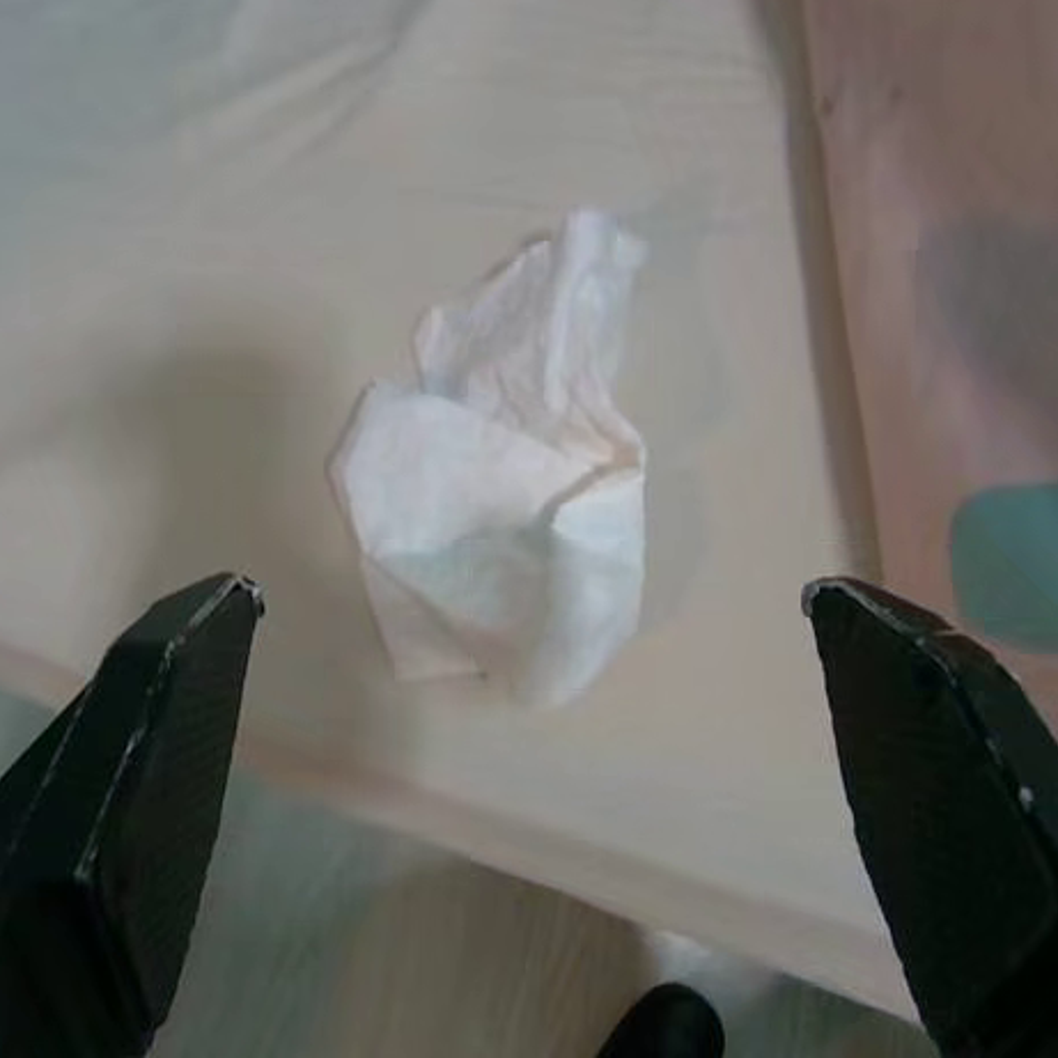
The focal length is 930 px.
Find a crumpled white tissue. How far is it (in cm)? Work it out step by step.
Position in the image: (503, 529)
Edge pixels: (333, 460), (646, 460)
Size in the image = 646 − 333 = 313 px
Real size ≈ 9.1 cm
Distance from the camera = focal length × real size / size in the image = 930 × 9.1 / 313 = 27.0 cm
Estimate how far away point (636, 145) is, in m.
0.300
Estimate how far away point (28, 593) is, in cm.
28.5
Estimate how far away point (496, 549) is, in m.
0.261
